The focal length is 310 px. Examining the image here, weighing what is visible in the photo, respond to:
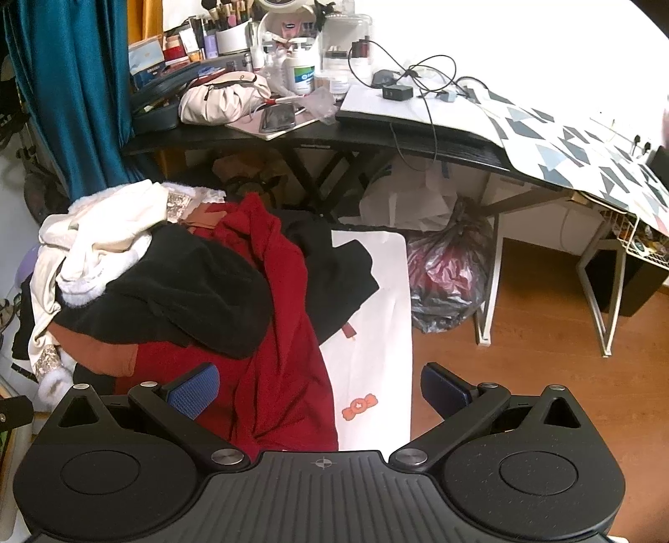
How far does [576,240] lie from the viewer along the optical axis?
3.939ft

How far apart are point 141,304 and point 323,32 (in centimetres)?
88.2

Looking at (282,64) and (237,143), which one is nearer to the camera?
(237,143)

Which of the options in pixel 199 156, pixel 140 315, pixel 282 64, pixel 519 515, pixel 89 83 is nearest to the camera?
pixel 519 515

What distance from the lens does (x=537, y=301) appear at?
1147 mm

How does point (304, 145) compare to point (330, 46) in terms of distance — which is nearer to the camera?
point (304, 145)

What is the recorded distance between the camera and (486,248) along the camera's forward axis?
102.5cm

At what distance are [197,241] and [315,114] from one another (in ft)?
1.345

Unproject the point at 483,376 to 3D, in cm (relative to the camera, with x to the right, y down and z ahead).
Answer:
(56.9, 29.6, 97.8)

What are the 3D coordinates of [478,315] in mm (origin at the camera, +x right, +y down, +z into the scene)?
(596, 89, 1087)

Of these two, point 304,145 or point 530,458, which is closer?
point 530,458

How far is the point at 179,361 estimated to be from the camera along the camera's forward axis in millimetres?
403

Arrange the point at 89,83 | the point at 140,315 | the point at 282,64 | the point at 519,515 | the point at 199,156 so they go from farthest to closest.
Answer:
the point at 199,156 > the point at 282,64 > the point at 89,83 > the point at 140,315 > the point at 519,515

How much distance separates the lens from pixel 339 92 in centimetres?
71.0

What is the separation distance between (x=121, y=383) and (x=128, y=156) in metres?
0.664

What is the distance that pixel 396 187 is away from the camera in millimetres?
931

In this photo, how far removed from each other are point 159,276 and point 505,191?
122.6 centimetres

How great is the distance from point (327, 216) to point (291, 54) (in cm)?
49.9

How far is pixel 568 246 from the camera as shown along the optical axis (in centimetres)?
124.1

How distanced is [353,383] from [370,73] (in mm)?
870

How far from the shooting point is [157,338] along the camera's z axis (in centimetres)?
39.0

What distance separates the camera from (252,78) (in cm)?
65.0

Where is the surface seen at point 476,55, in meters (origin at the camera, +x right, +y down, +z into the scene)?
(0.558, -0.849, 0.790)
